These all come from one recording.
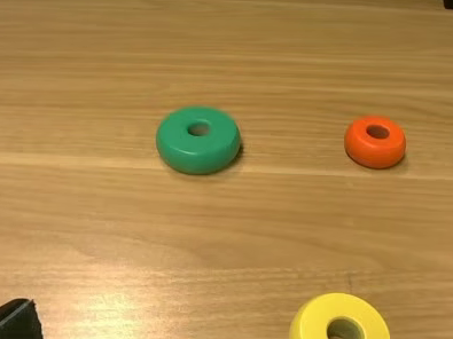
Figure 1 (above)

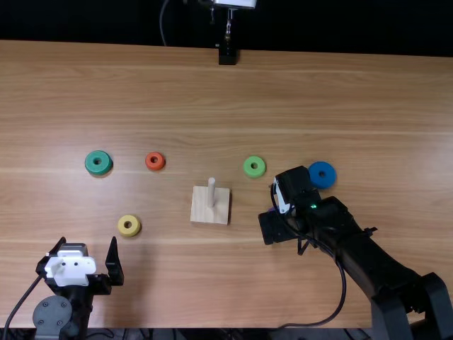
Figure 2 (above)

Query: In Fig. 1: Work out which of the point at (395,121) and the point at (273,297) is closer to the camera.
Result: The point at (273,297).
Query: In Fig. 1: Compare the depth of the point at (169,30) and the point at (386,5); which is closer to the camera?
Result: The point at (169,30).
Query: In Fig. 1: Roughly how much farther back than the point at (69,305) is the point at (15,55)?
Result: 0.181 m.
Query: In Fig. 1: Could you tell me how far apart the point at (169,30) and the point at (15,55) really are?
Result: 0.146 m.
